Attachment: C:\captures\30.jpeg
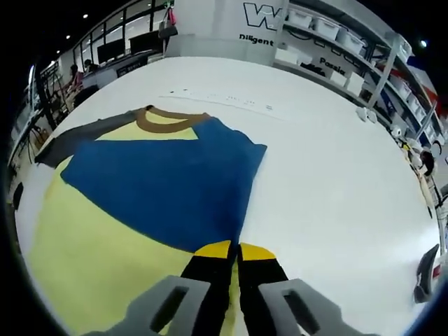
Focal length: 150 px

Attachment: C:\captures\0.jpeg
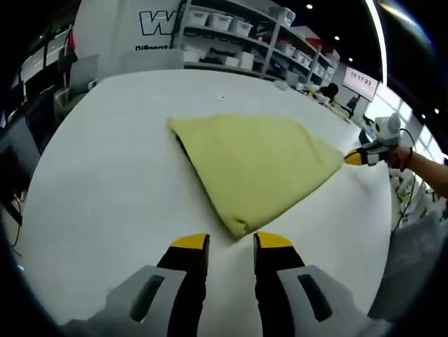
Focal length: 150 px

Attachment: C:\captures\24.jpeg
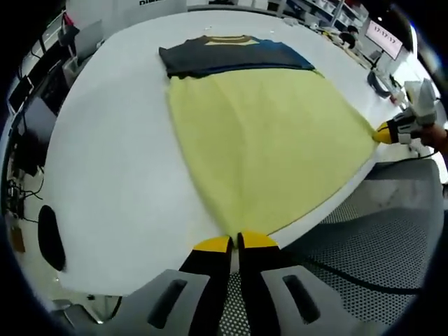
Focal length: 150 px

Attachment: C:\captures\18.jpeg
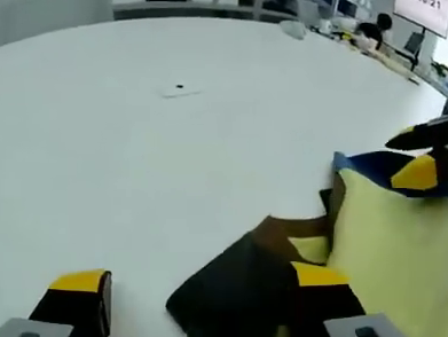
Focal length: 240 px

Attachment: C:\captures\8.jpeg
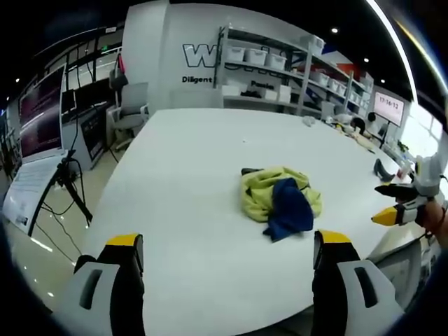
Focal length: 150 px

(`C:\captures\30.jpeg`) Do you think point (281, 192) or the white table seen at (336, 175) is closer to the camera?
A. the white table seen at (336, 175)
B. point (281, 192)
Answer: B
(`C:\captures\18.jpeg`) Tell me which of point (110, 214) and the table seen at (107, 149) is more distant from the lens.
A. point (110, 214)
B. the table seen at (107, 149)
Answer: B
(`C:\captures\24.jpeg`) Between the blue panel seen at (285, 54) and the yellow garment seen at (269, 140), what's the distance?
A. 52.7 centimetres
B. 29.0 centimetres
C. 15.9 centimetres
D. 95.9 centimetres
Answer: B
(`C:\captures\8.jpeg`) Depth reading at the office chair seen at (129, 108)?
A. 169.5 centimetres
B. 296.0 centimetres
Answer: A
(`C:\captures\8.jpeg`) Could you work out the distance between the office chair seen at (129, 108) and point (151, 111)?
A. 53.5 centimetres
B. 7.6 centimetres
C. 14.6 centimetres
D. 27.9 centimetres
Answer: A
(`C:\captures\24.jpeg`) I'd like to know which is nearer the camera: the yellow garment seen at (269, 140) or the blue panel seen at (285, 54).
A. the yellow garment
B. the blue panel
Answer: A
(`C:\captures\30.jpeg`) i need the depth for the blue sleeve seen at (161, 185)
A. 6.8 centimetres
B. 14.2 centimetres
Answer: B
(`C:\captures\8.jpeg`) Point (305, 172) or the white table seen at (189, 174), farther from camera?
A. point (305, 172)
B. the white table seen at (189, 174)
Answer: A
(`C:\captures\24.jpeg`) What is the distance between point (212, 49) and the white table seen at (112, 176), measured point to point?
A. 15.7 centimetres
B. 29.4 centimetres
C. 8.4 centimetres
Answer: B
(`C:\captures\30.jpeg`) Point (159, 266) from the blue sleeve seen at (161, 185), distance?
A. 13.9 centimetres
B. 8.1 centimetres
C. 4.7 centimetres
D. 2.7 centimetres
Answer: B
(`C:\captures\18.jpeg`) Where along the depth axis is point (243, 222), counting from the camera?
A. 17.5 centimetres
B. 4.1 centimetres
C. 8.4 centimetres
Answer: A
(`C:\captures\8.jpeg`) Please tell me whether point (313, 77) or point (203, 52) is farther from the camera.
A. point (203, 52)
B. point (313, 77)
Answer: B
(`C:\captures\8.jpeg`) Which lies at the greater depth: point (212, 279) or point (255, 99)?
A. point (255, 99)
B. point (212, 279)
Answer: A
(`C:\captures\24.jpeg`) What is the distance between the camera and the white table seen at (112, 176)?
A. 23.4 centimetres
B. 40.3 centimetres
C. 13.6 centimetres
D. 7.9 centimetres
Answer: C
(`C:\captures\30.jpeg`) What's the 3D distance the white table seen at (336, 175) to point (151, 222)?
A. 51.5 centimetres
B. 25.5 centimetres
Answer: B
